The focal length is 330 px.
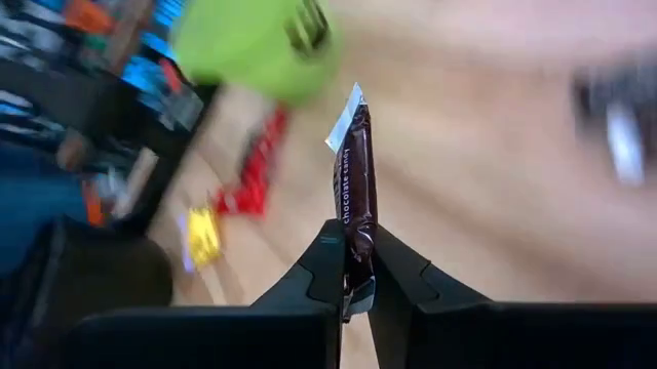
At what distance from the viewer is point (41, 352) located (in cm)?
31.6

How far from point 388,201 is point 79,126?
1.293 ft

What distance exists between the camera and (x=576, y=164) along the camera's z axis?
17.8cm

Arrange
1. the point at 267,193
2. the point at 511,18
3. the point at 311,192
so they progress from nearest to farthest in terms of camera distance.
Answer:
1. the point at 511,18
2. the point at 311,192
3. the point at 267,193

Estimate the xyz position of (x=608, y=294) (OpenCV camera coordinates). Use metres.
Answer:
(0.132, 0.052, 0.155)

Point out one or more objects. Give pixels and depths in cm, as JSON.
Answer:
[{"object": "dark brown chocolate bar", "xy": [356, 178], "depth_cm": 10.9}]

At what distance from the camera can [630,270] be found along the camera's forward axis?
152 millimetres

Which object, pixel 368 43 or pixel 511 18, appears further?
pixel 368 43

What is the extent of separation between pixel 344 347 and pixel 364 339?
0.019 meters

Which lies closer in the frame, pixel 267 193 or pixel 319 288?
pixel 319 288

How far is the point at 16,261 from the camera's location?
1.571 feet

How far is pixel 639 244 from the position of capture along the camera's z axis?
6.01 inches

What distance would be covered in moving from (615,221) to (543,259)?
0.120ft

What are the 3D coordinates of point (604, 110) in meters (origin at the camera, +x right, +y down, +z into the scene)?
(0.143, -0.038, 0.170)

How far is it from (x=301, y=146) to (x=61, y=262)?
0.260 meters

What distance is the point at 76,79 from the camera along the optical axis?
40.9 centimetres

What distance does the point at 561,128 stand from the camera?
7.40 inches

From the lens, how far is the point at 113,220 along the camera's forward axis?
52.2 cm
